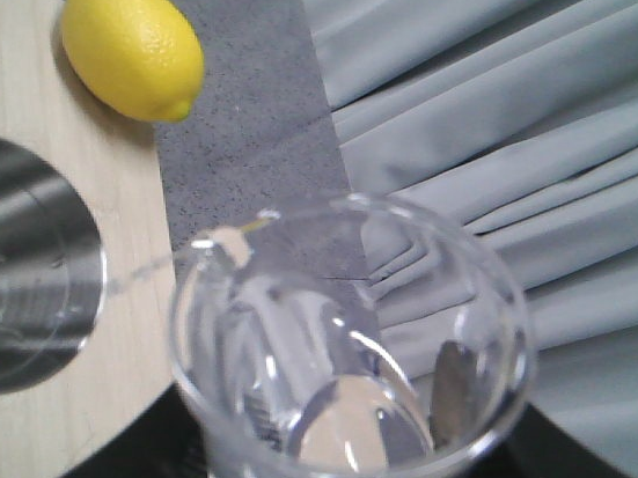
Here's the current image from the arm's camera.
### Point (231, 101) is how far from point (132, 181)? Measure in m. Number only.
0.179

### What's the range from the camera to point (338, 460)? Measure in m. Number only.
0.086

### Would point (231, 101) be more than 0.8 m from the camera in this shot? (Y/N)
N.

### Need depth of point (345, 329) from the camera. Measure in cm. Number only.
9.4

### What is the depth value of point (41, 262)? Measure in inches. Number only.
4.7

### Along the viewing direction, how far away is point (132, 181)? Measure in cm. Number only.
33.9

